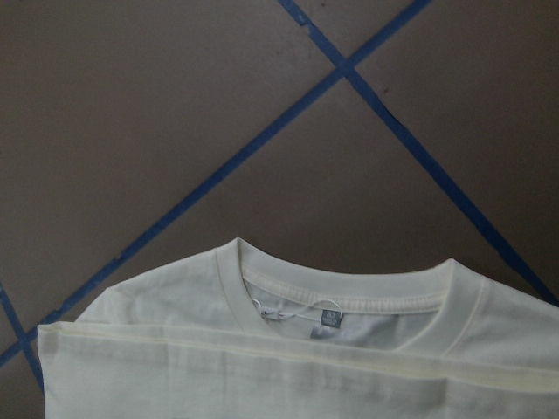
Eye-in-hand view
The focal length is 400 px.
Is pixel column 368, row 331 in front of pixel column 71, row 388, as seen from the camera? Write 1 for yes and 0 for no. 1
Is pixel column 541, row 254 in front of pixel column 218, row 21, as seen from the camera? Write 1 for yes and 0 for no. 1
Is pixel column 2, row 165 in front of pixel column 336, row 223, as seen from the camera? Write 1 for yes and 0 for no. 0
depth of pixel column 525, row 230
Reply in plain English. 28.0 cm, roughly.
